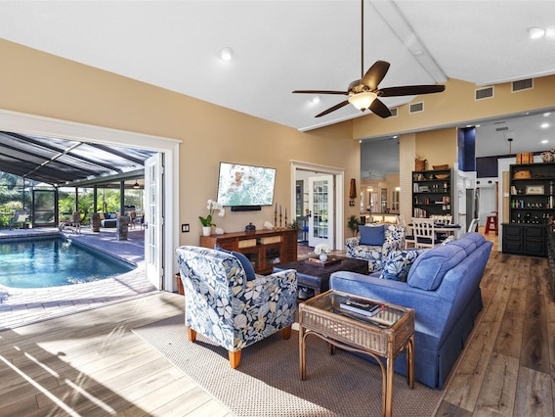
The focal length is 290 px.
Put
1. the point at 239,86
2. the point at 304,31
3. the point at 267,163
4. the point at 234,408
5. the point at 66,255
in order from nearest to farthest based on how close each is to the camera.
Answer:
the point at 234,408 < the point at 304,31 < the point at 239,86 < the point at 267,163 < the point at 66,255

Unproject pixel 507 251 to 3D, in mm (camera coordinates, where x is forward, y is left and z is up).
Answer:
(6701, -5446, -1005)

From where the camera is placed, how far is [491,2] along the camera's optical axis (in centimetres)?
292

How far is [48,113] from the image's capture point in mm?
3327

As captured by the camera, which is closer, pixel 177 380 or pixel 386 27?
pixel 177 380

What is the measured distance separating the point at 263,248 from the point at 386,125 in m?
4.37

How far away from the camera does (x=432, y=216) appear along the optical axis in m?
7.86

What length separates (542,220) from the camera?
650 centimetres

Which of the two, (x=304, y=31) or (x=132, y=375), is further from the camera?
(x=304, y=31)

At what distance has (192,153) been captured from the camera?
180 inches

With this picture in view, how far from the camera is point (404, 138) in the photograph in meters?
8.53

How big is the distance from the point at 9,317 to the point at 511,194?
9.31 m

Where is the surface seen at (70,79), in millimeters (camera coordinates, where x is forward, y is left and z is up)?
(3469, 2343, 1463)

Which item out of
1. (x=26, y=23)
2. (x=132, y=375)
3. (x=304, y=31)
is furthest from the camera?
(x=304, y=31)

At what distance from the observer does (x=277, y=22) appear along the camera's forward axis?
342cm

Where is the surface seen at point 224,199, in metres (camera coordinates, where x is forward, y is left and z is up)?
(4.96, 0.88, 0.15)

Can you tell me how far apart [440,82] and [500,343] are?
5.22 meters

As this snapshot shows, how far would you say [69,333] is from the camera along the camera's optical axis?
3079mm

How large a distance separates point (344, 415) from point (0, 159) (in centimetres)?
1296

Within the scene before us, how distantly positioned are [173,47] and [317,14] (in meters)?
1.73

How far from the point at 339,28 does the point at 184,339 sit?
13.3 feet

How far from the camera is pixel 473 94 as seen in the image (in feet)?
18.4
